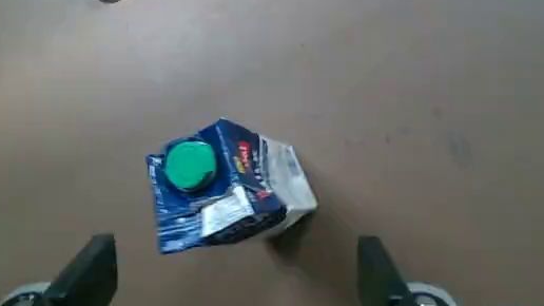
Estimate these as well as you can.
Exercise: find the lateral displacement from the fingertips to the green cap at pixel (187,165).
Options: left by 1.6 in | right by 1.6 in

left by 1.6 in

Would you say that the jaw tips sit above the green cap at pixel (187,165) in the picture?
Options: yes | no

no

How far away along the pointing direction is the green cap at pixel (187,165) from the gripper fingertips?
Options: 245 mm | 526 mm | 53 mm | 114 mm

114 mm

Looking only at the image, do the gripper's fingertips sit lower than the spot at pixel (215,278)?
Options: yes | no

no

